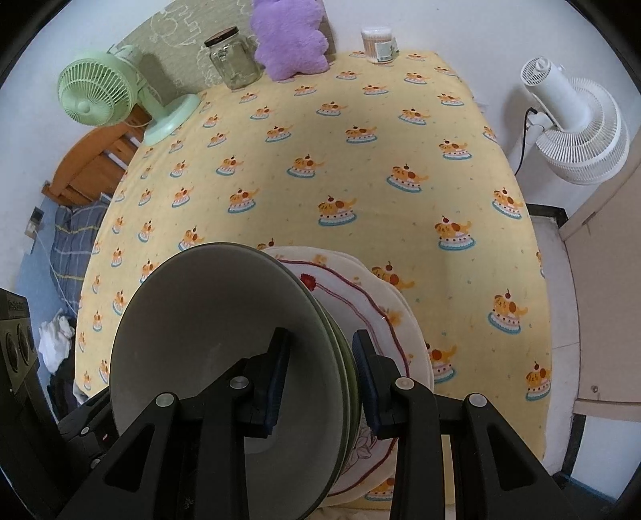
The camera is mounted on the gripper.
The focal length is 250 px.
**Which would the camera see as farther away: the spot at (460, 389) or the yellow cake-print tablecloth located at (360, 159)?**
Between the yellow cake-print tablecloth located at (360, 159) and the spot at (460, 389), the one that lies farther from the camera is the yellow cake-print tablecloth located at (360, 159).

**Is the spot at (322, 334) nearer the camera than the spot at (302, 179), or is it the reverse?**
Weighing the spot at (322, 334) against the spot at (302, 179) for camera distance, the nearer is the spot at (322, 334).

**From the camera's point of view, which is nearer: the spot at (413, 396) or the cream plate located at (416, 340)?**
Of the spot at (413, 396) and the cream plate located at (416, 340), the shallower in depth is the spot at (413, 396).

**Distance of the spot at (448, 275) from camera < 30 centimetres?**
yep

**which of the spot at (450, 320) and the spot at (289, 122) does the camera see from farther away**
In terms of distance to the camera, between the spot at (450, 320) and the spot at (289, 122) the larger belongs to the spot at (289, 122).

**Please compute the straight-line distance between the yellow cake-print tablecloth located at (360, 159) and the cream plate located at (416, 340).**
The direct distance between the yellow cake-print tablecloth located at (360, 159) and the cream plate located at (416, 340) works out to 20.1 centimetres.

**What's the 3D distance the spot at (450, 320) to the spot at (289, 122)?**
A straight line from the spot at (450, 320) to the spot at (289, 122) would be 32.0 centimetres long.

